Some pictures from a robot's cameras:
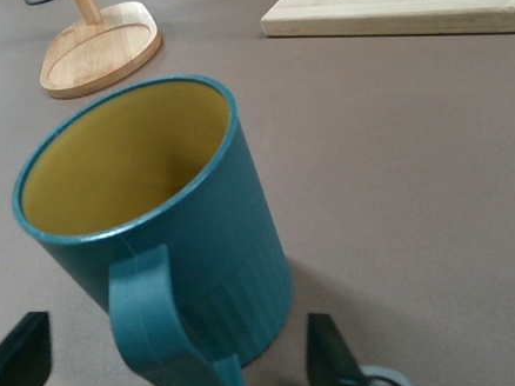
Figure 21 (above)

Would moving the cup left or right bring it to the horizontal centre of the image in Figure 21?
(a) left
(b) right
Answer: (b)
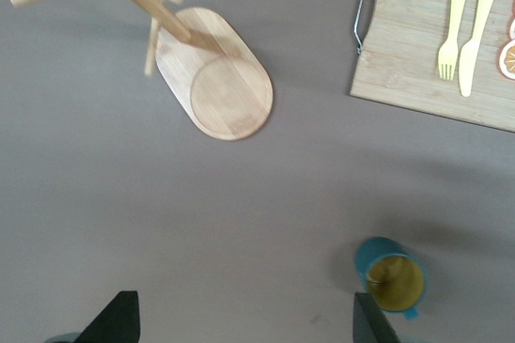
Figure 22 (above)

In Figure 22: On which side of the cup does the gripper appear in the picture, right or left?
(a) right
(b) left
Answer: (b)
